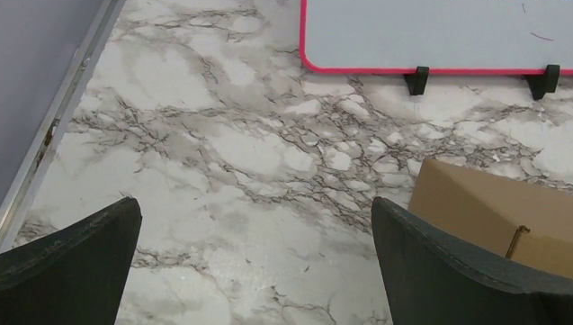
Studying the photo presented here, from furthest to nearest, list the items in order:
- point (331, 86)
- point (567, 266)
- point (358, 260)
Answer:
point (331, 86) → point (358, 260) → point (567, 266)

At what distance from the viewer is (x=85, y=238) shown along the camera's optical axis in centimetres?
10.2

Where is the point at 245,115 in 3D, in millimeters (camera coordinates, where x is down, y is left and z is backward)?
(-51, 46, -425)

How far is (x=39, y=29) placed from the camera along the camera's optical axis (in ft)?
1.345

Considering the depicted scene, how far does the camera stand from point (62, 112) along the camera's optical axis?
0.426 metres

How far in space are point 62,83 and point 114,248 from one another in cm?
40.2

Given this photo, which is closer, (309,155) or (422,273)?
(422,273)

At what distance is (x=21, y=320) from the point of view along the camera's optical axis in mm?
76

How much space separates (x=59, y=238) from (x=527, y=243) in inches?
7.38

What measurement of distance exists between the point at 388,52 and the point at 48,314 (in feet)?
1.330

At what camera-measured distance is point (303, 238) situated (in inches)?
14.85

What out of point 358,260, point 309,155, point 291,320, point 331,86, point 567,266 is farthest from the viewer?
point 331,86

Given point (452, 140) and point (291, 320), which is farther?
point (452, 140)

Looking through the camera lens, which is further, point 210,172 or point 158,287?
point 210,172

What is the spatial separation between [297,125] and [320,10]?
0.399 feet

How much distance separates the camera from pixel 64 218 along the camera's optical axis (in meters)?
0.366

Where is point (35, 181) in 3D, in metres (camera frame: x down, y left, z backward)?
(0.019, 0.256, -0.386)

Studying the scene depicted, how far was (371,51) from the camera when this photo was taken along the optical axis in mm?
422

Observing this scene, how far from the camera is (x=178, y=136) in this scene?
409 millimetres

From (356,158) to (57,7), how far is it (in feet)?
1.244

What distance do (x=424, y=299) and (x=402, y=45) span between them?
0.369m

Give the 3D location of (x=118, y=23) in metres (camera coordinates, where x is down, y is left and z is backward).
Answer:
(-0.169, 0.205, -0.463)

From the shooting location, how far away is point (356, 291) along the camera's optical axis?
362 mm
